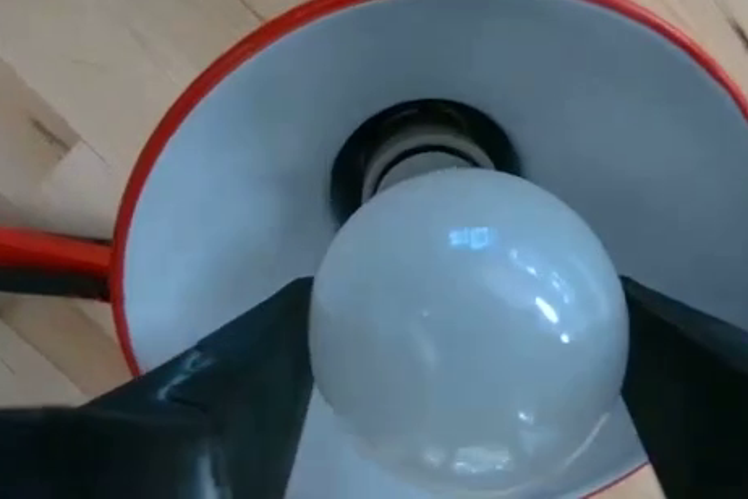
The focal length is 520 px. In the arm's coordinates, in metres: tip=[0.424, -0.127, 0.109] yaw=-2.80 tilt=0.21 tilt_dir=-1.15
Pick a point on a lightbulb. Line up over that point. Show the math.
Lightbulb: pixel (465, 328)
Where the gripper would land: (463, 297)
Offset right in the picture ≈ -0.002 m
Offset up in the picture ≈ 0.005 m (measured in the arm's xy plane; from this camera angle, the point appears below the landing spot)
Picture right, in the arm's axes = (cos(yaw), sin(yaw)) = (cos(-2.80), sin(-2.80)) = (-0.942, -0.335)
Picture up, in the arm's axes = (-sin(yaw), cos(yaw)) = (0.335, -0.942)
Move = offset right × picture right + offset up × picture up = -0.002 × (-0.942, -0.335) + 0.005 × (0.335, -0.942) = (0.004, -0.004) m
New position = tip + move = (0.424, -0.127) + (0.004, -0.004) = (0.428, -0.131) m
Distance to move = √(0.004² + (-0.004)²) = 0.006 m
Lined up to begin with (within 0.02 m)? 0.006 < 0.02, so yes
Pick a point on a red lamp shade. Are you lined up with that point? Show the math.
Red lamp shade: pixel (697, 159)
Where the gripper would land: (463, 297)
Offset right in the picture ≈ 0.047 m
Offset up in the picture ≈ 0.029 m
Picture right, in the arm's axes = (cos(yaw), sin(yaw)) = (cos(-2.80), sin(-2.80)) = (-0.942, -0.335)
Picture up, in the arm's axes = (-sin(yaw), cos(yaw)) = (0.335, -0.942)
Move = offset right × picture right + offset up × picture up = 0.047 × (-0.942, -0.335) + 0.029 × (0.335, -0.942) = (-0.035, -0.043) m
New position = tip + move = (0.424, -0.127) + (-0.035, -0.043) = (0.389, -0.170) m
Distance to move = √((-0.035)² + (-0.043)²) = 0.055 m
Lined up (within 0.02 m)? 0.055 ≥ 0.02, so no
